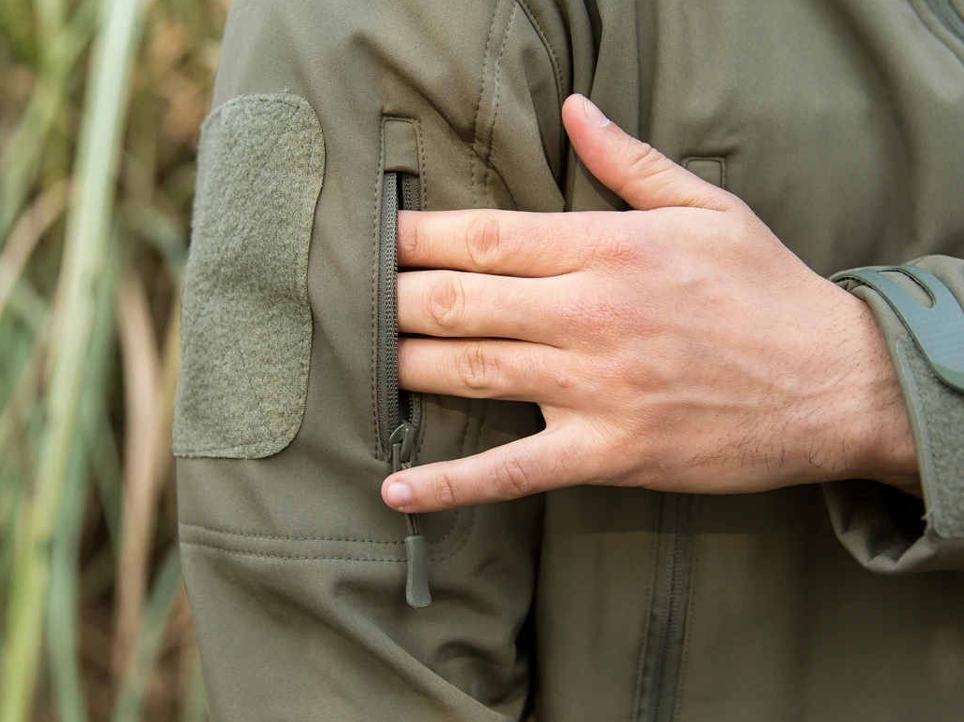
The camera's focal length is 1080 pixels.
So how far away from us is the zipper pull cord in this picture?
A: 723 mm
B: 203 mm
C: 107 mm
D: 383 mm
D
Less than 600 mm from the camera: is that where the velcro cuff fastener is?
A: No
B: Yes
B
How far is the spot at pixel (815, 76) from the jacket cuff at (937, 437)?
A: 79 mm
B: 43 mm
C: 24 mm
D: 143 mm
D
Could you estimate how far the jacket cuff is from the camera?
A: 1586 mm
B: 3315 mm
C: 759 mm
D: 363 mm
D
